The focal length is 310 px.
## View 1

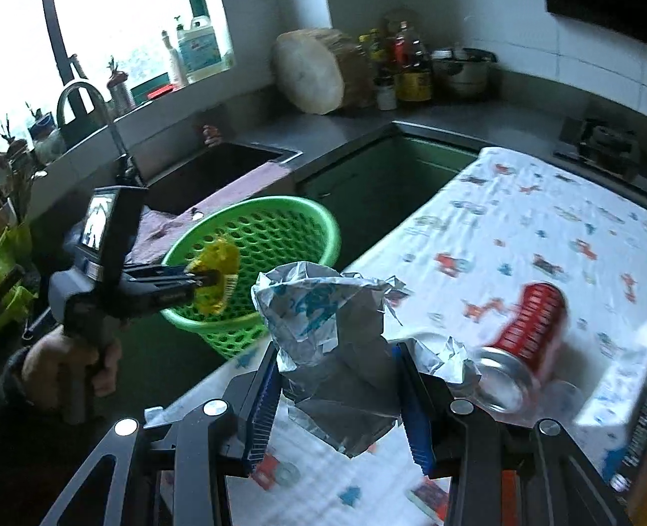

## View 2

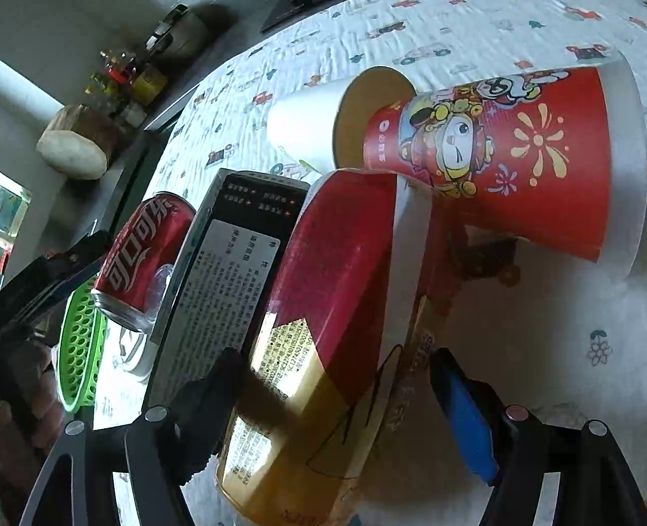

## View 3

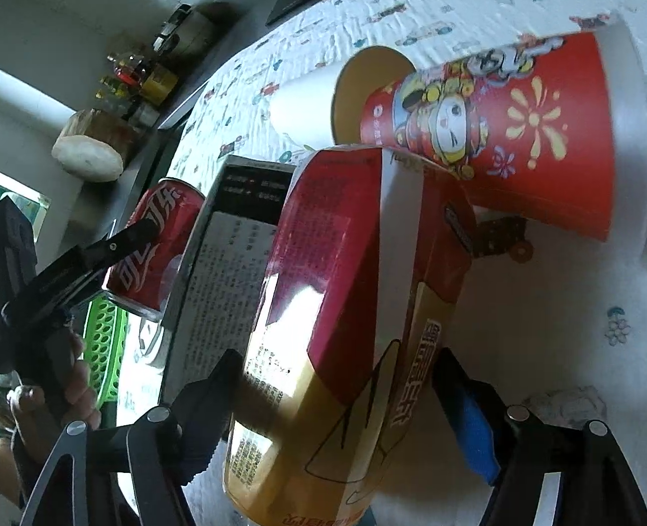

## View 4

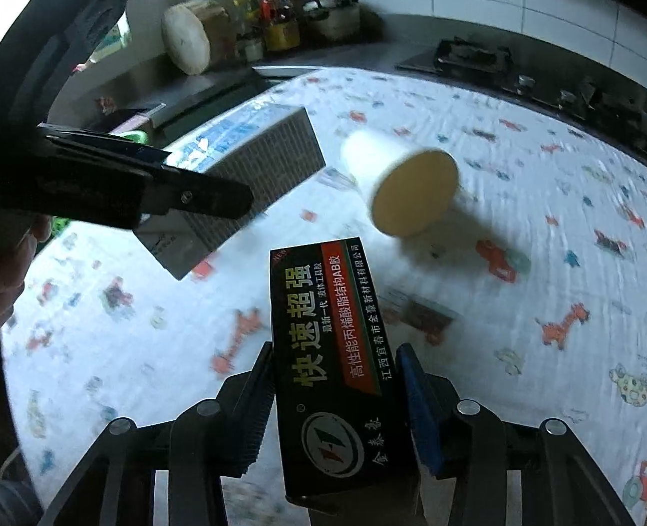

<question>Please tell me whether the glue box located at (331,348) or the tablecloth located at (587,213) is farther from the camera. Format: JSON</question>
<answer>{"value": "tablecloth"}</answer>
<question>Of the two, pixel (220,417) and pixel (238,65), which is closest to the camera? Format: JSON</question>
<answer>{"value": "pixel (220,417)"}</answer>
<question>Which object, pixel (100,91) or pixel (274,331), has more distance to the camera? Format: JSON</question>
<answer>{"value": "pixel (100,91)"}</answer>
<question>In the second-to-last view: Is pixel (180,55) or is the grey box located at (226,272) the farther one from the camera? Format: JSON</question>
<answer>{"value": "pixel (180,55)"}</answer>
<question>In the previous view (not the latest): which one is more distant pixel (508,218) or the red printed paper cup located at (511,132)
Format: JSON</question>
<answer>{"value": "pixel (508,218)"}</answer>
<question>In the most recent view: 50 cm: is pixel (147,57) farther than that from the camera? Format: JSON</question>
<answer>{"value": true}</answer>
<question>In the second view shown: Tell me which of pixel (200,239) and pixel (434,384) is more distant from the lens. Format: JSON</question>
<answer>{"value": "pixel (200,239)"}</answer>
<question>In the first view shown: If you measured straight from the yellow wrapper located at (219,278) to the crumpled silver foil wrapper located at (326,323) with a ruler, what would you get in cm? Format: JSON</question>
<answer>{"value_cm": 25.1}</answer>
